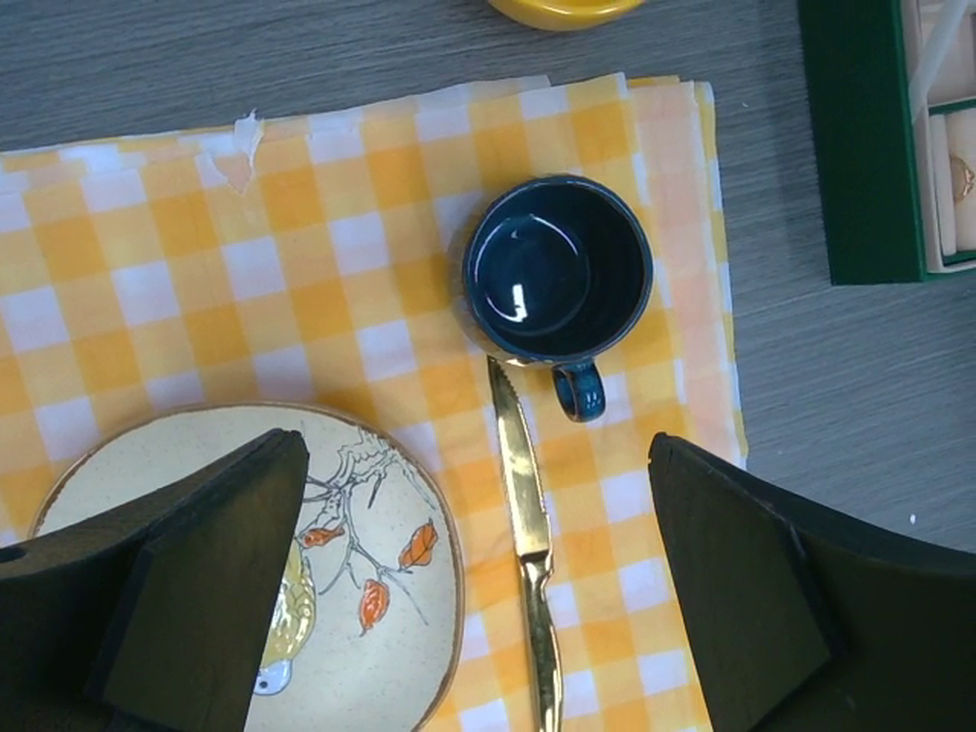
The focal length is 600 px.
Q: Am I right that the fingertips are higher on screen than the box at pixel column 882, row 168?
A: no
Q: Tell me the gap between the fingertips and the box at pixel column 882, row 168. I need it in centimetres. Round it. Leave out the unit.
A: 25
